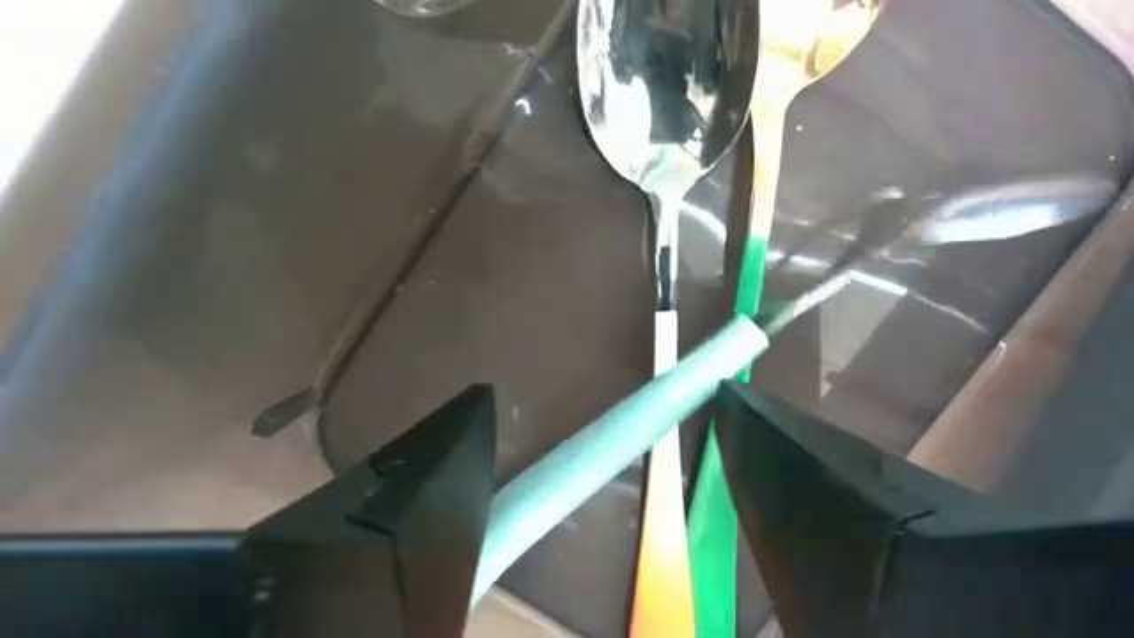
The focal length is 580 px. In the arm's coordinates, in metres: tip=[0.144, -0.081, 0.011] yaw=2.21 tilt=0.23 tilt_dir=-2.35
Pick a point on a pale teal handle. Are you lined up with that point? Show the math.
Pale teal handle: at (619, 426)
Going straight down, the gripper lands at: (614, 398)
Offset right in the picture ≈ 0.000 m
Offset up in the picture ≈ -0.005 m
Picture right, in the arm's axes = (cos(yaw), sin(yaw)) = (cos(2.21), sin(2.21)) = (-0.597, 0.803)
Picture up, in the arm's axes = (-sin(yaw), cos(yaw)) = (-0.803, -0.597)
Move = offset right × picture right + offset up × picture up = 0.000 × (-0.597, 0.803) + (-0.005) × (-0.803, -0.597) = (0.004, 0.003) m
Goal = tip + move = (0.144, -0.081) + (0.004, 0.003) = (0.148, -0.078) m
Distance to move = √(0.004² + 0.003²) = 0.005 m
Lined up (within 0.02 m)? 0.005 < 0.02, so yes
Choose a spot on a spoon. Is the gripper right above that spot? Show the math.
Spoon: at (665, 80)
Going straight down, the gripper lands at: (614, 398)
Offset right in the picture ≈ 0.008 m
Offset up in the picture ≈ 0.061 m
Picture right, in the arm's axes = (cos(yaw), sin(yaw)) = (cos(2.21), sin(2.21)) = (-0.597, 0.803)
Picture up, in the arm's axes = (-sin(yaw), cos(yaw)) = (-0.803, -0.597)
Move = offset right × picture right + offset up × picture up = 0.008 × (-0.597, 0.803) + 0.061 × (-0.803, -0.597) = (-0.054, -0.030) m
Goal = tip + move = (0.144, -0.081) + (-0.054, -0.030) = (0.090, -0.111) m
Distance to move = √((-0.054)² + (-0.030)²) = 0.062 m
Lined up (within 0.02 m)? 0.062 ≥ 0.02, so no
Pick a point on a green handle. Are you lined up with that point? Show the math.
Green handle: at (713, 529)
Going straight down, the gripper lands at: (614, 398)
Offset right in the picture ≈ 0.024 m
Offset up in the picture ≈ -0.034 m
Picture right, in the arm's axes = (cos(yaw), sin(yaw)) = (cos(2.21), sin(2.21)) = (-0.597, 0.803)
Picture up, in the arm's axes = (-sin(yaw), cos(yaw)) = (-0.803, -0.597)
Move = offset right × picture right + offset up × picture up = 0.024 × (-0.597, 0.803) + (-0.034) × (-0.803, -0.597) = (0.013, 0.040) m
Goal = tip + move = (0.144, -0.081) + (0.013, 0.040) = (0.157, -0.041) m
Distance to move = √(0.013² + 0.040²) = 0.042 m
Lined up (within 0.02 m)? 0.042 ≥ 0.02, so no
